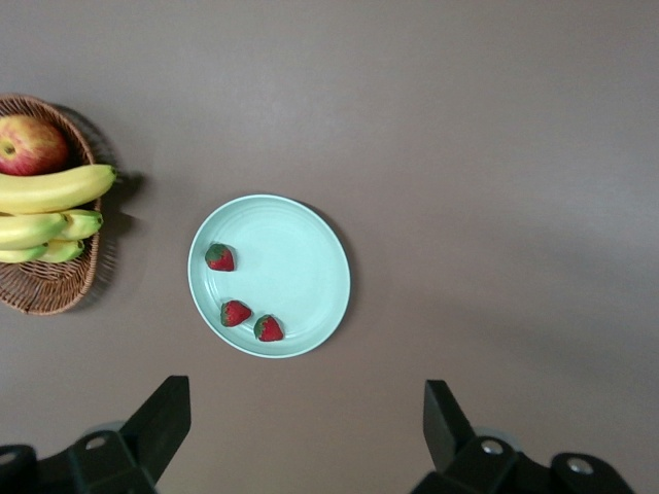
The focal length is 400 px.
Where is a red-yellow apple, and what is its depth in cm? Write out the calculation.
Position in the image: (28, 143)
Edge pixels: (35, 117), (35, 175)
Size in the image = 175 - 117 = 58 px
Physical size ≈ 6.5 cm
Distance from the camera = focal length · physical size / size in the image = 400 · 6.5 / 58 = 44.8 cm
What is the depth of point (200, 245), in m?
0.479
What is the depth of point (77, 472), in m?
0.093
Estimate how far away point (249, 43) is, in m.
0.437
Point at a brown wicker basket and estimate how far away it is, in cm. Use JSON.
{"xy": [45, 292], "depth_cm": 54.1}
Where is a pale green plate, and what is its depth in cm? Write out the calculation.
Position in the image: (305, 242)
Edge pixels: (187, 276), (350, 276)
Size in the image = 350 - 187 = 163 px
Physical size ≈ 19.9 cm
Distance from the camera = focal length · physical size / size in the image = 400 · 19.9 / 163 = 48.8 cm
